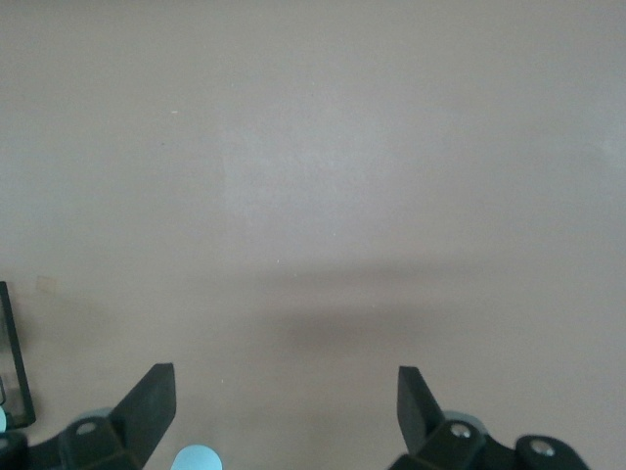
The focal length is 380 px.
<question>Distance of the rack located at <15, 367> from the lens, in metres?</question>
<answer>0.576 m</answer>
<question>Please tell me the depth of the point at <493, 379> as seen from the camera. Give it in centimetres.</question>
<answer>55.9 cm</answer>
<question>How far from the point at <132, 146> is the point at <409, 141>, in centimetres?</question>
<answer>39.7 cm</answer>
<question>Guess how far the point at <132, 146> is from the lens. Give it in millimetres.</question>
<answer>544 mm</answer>
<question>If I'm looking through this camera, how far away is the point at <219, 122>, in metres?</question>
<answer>0.538 m</answer>
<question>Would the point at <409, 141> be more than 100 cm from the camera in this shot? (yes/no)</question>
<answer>No</answer>
